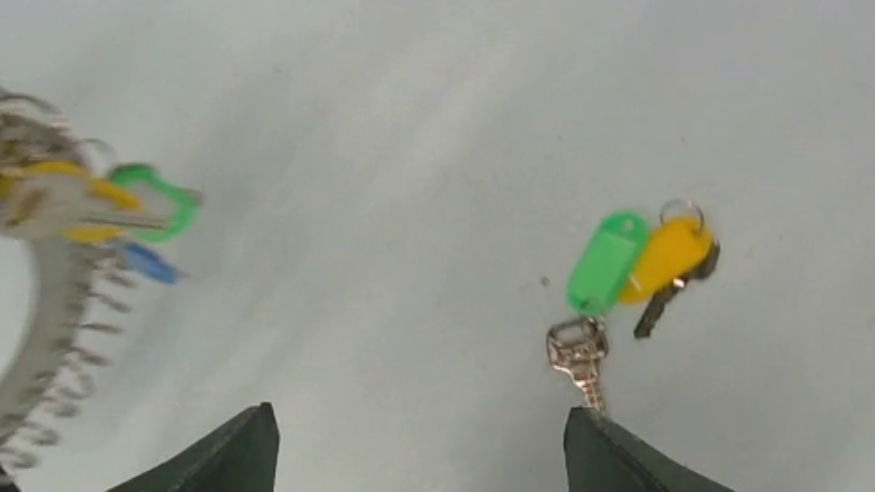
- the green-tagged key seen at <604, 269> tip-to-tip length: 2.0 inches
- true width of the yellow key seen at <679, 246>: 0.8 inches
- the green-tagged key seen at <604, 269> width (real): 0.9 inches
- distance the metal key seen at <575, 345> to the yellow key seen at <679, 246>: 2.4 inches
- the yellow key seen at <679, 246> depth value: 11.8 inches
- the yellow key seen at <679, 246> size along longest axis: 1.6 inches
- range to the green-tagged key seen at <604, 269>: 12.2 inches
